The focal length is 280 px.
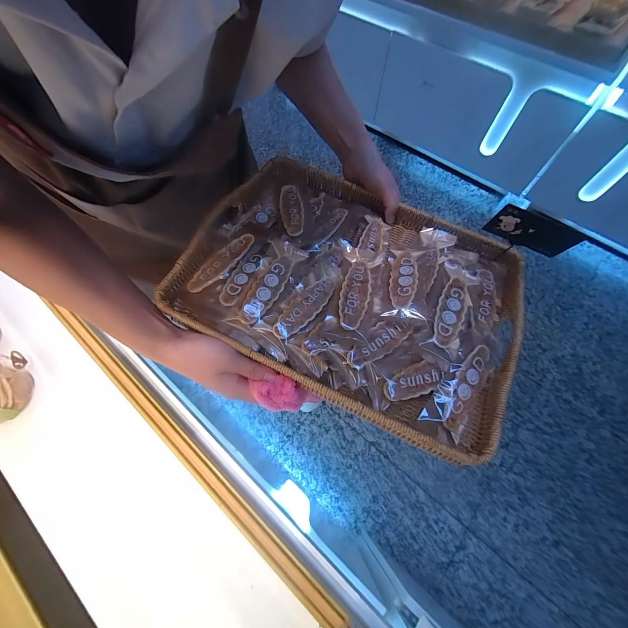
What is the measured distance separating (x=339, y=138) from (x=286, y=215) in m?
0.15

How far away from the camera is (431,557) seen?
0.89m

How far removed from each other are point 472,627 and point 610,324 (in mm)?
1307

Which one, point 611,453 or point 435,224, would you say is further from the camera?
point 611,453

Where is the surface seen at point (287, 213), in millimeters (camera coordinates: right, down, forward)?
(-37, -141, 399)

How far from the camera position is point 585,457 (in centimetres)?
101.6

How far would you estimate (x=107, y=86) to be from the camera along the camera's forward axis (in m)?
0.18

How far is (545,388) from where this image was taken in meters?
1.14

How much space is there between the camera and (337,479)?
38.45 inches

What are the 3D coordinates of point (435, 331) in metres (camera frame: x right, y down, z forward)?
(0.144, 0.021, 0.336)

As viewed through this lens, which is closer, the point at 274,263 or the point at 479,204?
the point at 274,263

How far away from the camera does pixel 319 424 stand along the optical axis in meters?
1.05

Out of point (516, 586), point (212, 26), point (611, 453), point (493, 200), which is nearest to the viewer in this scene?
point (212, 26)

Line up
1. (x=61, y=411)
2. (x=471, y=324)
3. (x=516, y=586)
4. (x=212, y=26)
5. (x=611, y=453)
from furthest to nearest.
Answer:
(x=611, y=453), (x=516, y=586), (x=61, y=411), (x=471, y=324), (x=212, y=26)

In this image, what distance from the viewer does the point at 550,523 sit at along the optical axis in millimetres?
936

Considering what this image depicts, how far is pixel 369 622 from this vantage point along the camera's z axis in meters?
0.38

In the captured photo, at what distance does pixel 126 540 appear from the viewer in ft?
1.45

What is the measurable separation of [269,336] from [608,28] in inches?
69.67

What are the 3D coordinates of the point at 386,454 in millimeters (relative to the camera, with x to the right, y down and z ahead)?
(257, 495, 1004)

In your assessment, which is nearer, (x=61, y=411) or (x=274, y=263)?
(x=274, y=263)

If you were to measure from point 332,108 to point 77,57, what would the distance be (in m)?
0.33

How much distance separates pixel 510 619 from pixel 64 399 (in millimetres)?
1309

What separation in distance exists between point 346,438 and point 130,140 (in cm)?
103.4
